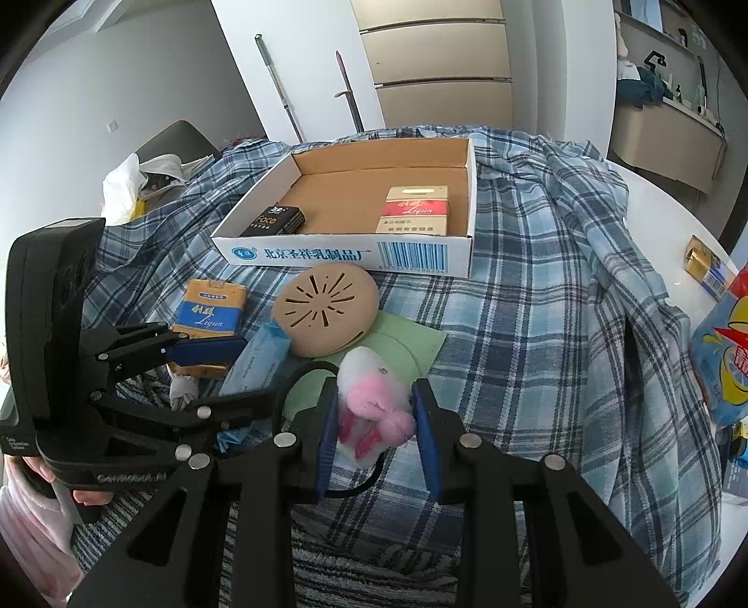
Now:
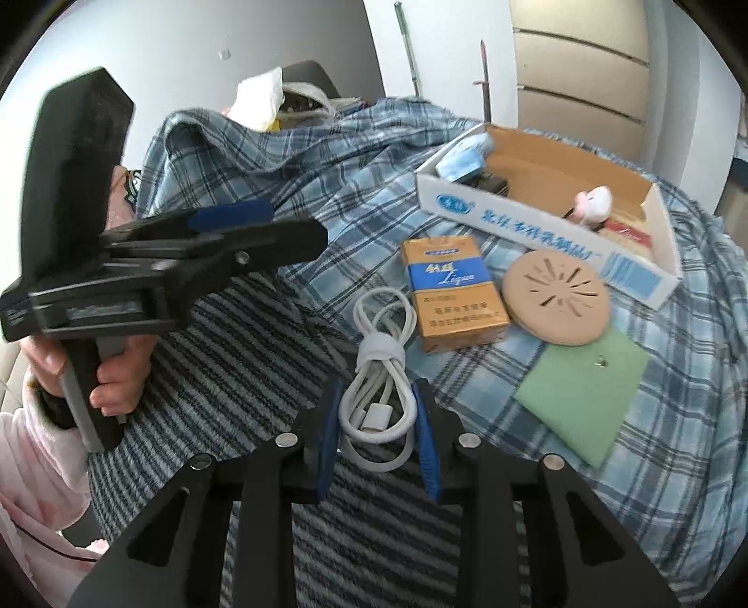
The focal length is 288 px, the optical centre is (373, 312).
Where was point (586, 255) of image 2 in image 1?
[358, 255]
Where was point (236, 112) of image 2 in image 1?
[106, 207]
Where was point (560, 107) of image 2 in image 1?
[421, 93]
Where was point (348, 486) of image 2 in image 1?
hidden
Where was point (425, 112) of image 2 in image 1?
[261, 152]
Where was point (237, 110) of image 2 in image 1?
[107, 205]
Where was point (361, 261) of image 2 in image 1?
hidden
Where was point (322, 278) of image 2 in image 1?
hidden
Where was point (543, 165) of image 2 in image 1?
[354, 169]
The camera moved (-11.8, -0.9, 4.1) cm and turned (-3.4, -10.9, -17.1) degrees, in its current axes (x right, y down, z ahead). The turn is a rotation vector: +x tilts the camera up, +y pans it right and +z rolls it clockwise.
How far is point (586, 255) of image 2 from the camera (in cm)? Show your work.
Same point in image 1: (358, 255)
Lens distortion: too large to triangulate
Depth ≈ 17.0 cm
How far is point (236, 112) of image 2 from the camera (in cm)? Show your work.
Same point in image 1: (106, 207)
Lens distortion: too large to triangulate
Depth ≈ 35.9 cm
